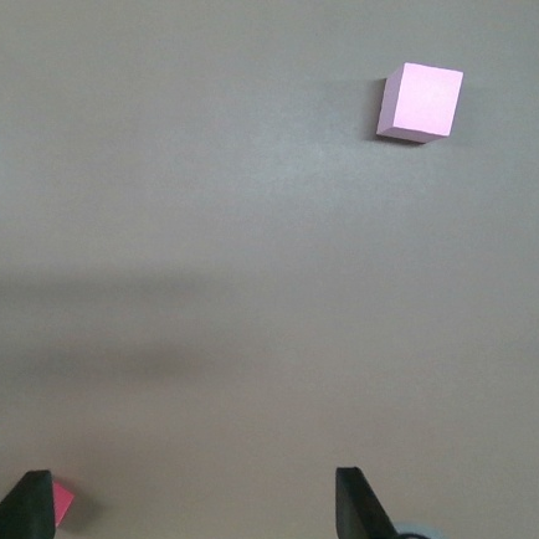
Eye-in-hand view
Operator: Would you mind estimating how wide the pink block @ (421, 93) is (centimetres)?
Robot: That'd be about 7.3 cm.
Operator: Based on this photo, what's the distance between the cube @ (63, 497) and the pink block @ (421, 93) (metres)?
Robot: About 0.624 m, straight-line.
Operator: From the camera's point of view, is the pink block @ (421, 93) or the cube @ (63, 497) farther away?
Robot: The cube is the more distant one.
